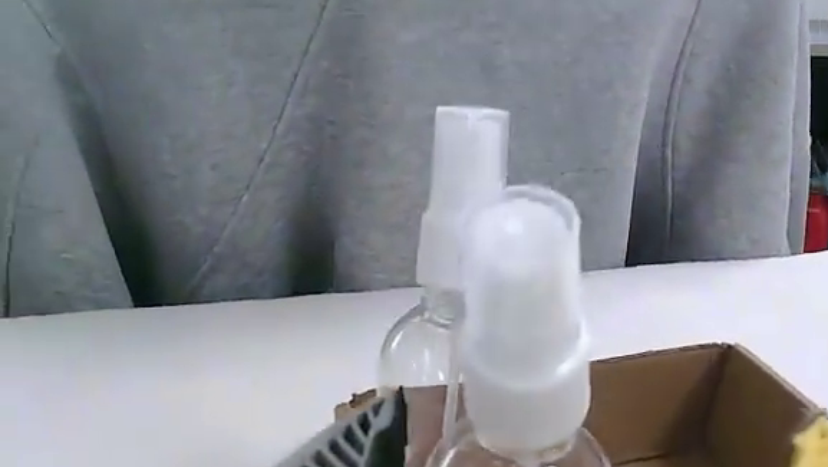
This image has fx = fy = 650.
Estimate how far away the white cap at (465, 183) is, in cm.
16.0
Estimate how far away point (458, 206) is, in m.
0.160
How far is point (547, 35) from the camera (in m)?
0.373
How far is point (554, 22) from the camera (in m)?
0.371
